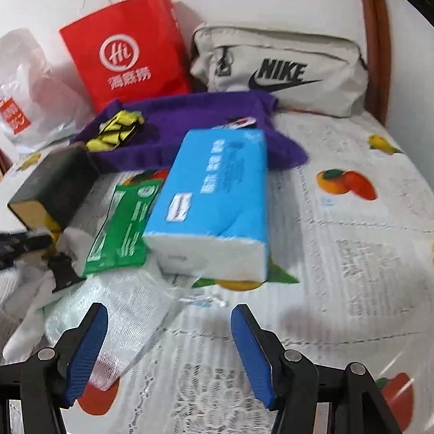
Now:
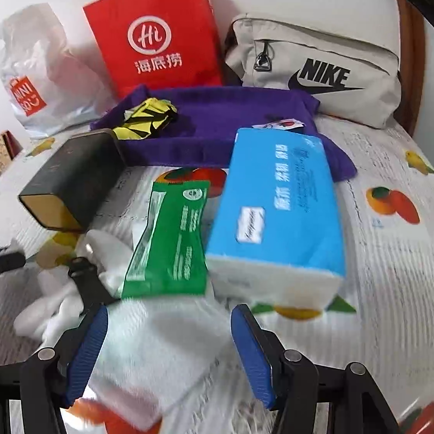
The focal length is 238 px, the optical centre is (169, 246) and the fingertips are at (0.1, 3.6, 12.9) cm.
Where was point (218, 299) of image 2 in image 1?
[165, 275]
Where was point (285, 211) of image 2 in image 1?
[208, 194]
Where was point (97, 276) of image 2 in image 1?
[71, 264]
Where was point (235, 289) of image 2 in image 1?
[178, 265]
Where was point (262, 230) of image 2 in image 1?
[187, 210]
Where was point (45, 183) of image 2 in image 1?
[30, 192]
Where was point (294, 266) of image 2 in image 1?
[214, 236]
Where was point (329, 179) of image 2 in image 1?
[261, 164]
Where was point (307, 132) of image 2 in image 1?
[258, 127]
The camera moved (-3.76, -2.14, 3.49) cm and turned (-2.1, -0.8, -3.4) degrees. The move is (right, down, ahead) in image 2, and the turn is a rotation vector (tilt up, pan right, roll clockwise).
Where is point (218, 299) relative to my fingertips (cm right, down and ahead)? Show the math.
Same point in image 1: (165, 275)
Lens distortion: small
With the camera's turn undone = (165, 275) rotated by (2.1, 0.8, 3.4) degrees = (167, 266)
Disparity in x = 167 - 218 = -51 px
Pixels from centre = 167 - 169 = -2 px
Depth = (focal length * move right - pixels from centre * move ahead) / disparity = (238 * (-3.76) - (-2) * 3.49) / (-51) = (-894.88 - (-6.98)) / (-51) = -887.9 / (-51) = 17.4 cm
Right of the camera: about 3.7 cm
Down from the camera: about 4.0 cm
Offset = (right, down, depth) - fingertips = (3.7, 4.0, 17.4) - (0.1, 3.6, 12.9) = (3.6, 0.4, 4.5) cm
Between the fingers? no
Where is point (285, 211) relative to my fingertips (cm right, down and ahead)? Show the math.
Same point in image 1: (208, 194)
Lens distortion: too large to triangulate
Estimated depth: about 13.6 cm
Right of the camera: about 7.2 cm
Down from the camera: about -2.2 cm
Offset = (right, down, depth) - fingertips = (7.2, -2.2, 13.6) - (0.1, 3.6, 12.9) = (7.1, -5.8, 0.7) cm
Between the fingers? no
